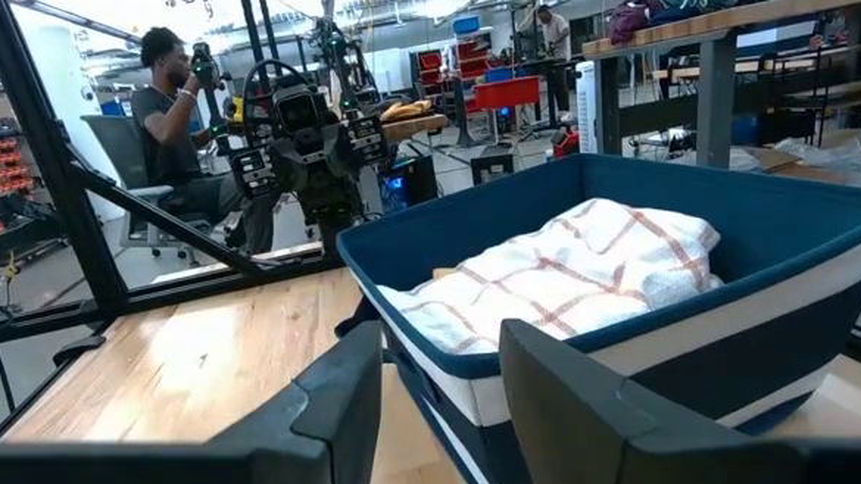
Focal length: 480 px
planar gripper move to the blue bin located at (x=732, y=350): Right by 168 mm and down by 75 mm
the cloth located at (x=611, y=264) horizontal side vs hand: Right
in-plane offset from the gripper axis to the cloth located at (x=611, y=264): Right by 159 mm and down by 75 mm
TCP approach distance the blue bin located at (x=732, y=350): 124 mm
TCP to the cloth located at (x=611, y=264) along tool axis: 255 mm
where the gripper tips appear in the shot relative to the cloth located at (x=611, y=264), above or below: Below
